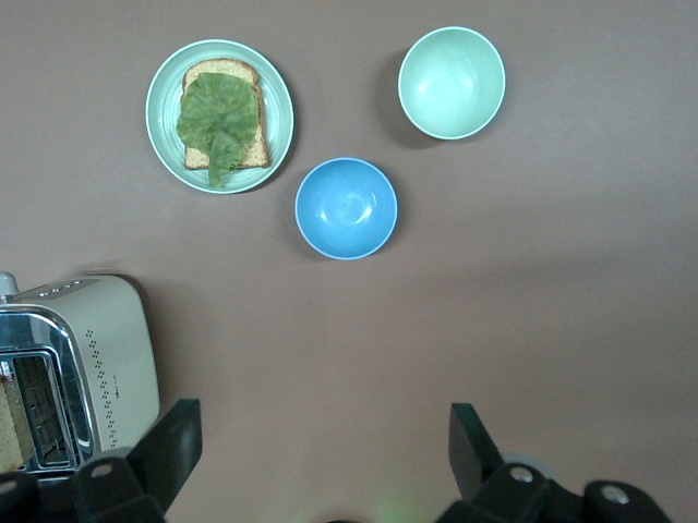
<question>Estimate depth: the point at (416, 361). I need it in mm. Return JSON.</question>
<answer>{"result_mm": 658}</answer>
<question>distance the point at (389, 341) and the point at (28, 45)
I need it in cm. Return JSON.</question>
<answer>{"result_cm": 65.1}</answer>
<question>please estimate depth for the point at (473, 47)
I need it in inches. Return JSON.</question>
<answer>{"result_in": 21.0}</answer>
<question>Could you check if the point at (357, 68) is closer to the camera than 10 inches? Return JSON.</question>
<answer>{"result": false}</answer>
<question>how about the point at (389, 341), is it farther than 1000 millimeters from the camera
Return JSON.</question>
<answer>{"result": false}</answer>
